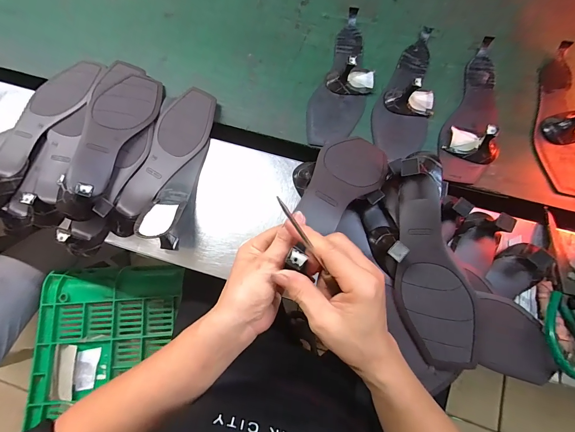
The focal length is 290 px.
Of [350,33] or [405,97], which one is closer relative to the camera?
[405,97]

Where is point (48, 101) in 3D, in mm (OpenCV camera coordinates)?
(-374, -179, 454)

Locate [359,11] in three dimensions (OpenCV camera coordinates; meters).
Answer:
(0.130, -0.371, 0.525)

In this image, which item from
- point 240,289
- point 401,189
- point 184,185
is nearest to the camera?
point 240,289

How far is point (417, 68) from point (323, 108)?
0.580 feet

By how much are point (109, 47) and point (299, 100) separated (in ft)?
1.17

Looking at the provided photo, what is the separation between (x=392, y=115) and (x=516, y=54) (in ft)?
0.87

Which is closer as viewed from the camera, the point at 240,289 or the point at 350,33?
the point at 240,289

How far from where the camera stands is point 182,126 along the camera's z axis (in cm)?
45.6

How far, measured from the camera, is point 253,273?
0.27 meters

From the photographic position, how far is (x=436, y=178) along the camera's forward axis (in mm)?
354

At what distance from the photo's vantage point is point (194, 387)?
0.28m

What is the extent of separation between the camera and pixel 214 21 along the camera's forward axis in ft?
1.76

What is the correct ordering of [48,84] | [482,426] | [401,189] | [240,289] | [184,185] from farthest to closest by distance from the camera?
[482,426]
[48,84]
[184,185]
[401,189]
[240,289]

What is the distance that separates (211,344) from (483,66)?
1.920 feet

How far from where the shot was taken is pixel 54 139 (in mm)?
439

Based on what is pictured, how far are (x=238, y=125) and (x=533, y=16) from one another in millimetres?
558

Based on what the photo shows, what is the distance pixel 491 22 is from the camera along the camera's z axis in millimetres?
526

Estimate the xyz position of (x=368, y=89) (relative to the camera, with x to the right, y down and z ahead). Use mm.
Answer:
(134, -209, 479)

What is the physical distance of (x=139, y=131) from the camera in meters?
0.44

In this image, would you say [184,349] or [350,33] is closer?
[184,349]

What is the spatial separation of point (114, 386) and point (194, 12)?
1.975 ft

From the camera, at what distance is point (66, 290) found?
24.44 inches
